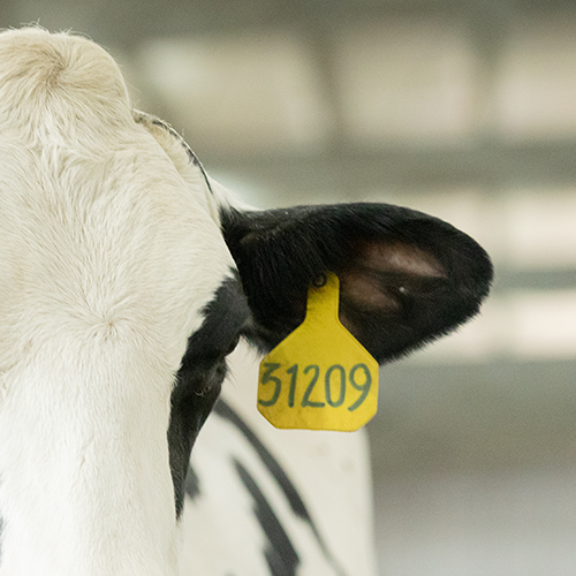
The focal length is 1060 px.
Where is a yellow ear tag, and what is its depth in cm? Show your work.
Location: (319, 372)
Opposite edges: (312, 429), (331, 273)
Size in the image = √((331 - 312)² + (429 - 273)²) = 157 px
Physical size ≈ 10.0 cm
Distance = focal length · physical size / size in the image = 1060 · 10.0 / 157 = 67.5 cm
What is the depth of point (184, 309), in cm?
54.4
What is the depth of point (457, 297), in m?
0.688
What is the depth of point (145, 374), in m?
0.516
